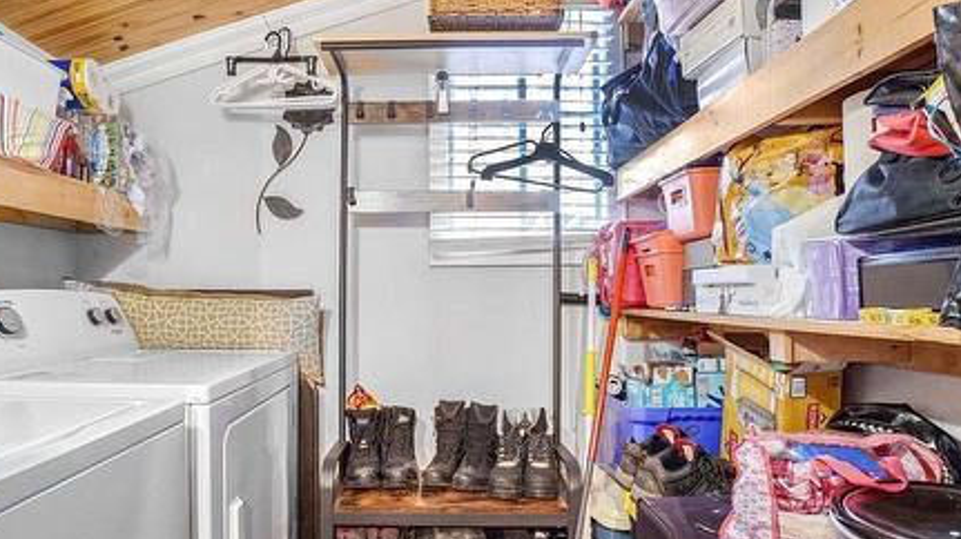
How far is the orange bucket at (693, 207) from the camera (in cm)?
164.5
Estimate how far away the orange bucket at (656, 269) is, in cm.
180.9
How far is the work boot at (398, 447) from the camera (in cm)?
206.6
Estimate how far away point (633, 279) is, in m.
1.993
